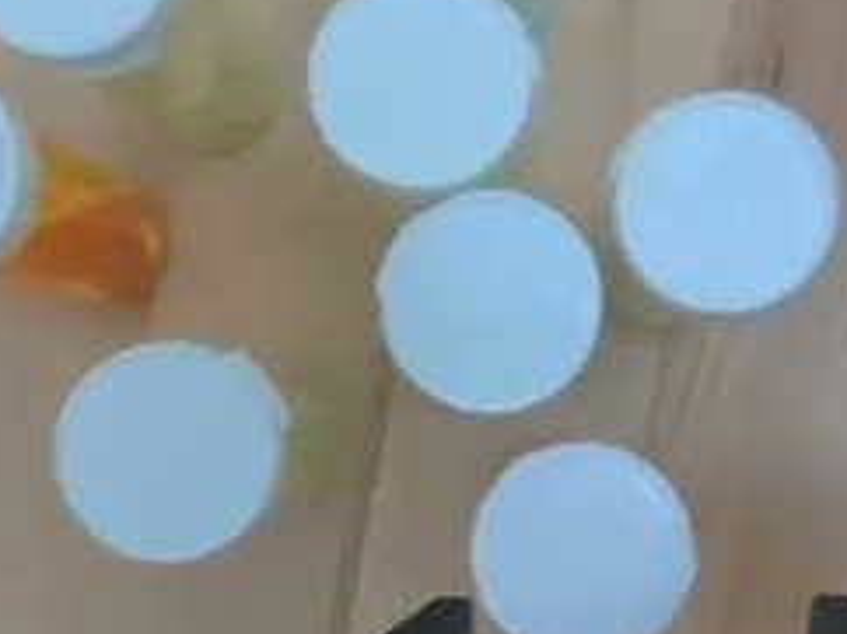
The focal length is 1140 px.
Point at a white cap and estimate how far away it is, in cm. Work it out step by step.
Location: (582, 541)
Endpoints: (474, 555), (694, 555)
Apparent size = 694 - 474 = 220 px
Physical size ≈ 2.6 cm
Distance = focal length × physical size / apparent size = 1140 × 2.6 / 220 = 13.5 cm
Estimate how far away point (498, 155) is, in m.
0.133
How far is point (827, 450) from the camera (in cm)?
19.6
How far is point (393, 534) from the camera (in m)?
0.196
